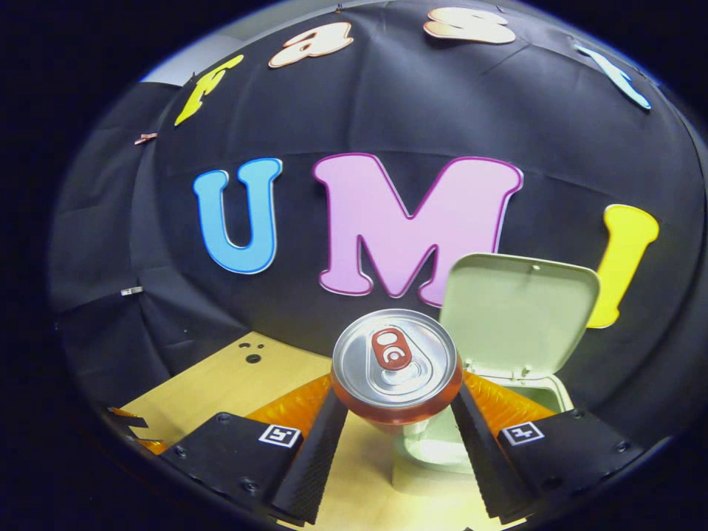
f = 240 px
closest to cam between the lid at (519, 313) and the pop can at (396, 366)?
The pop can
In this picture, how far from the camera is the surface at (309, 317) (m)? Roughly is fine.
0.58 m
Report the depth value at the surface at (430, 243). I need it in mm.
372 mm
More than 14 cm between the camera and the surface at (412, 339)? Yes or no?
No
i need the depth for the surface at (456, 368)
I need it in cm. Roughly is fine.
8 cm
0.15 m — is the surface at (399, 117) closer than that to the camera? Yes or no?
No
